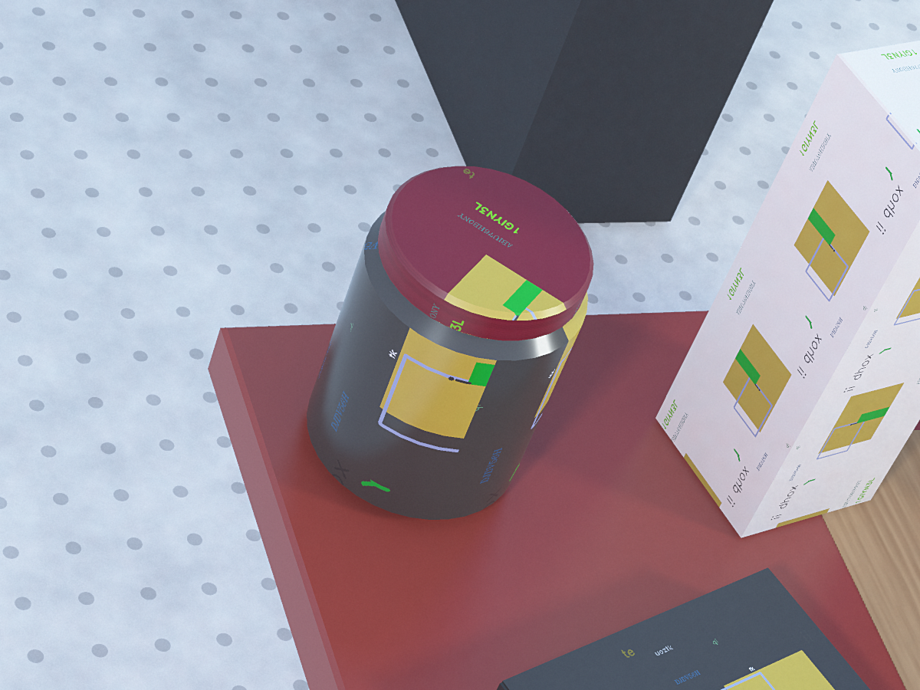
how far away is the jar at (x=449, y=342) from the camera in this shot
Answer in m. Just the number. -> 0.92
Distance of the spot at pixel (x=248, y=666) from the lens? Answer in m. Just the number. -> 1.77
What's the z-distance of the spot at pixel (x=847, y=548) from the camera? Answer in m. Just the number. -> 1.05
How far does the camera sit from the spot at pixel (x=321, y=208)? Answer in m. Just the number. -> 2.12
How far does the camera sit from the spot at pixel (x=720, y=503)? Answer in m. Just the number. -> 1.04
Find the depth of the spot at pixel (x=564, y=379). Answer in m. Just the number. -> 1.07
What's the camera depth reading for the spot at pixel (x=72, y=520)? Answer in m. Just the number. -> 1.81
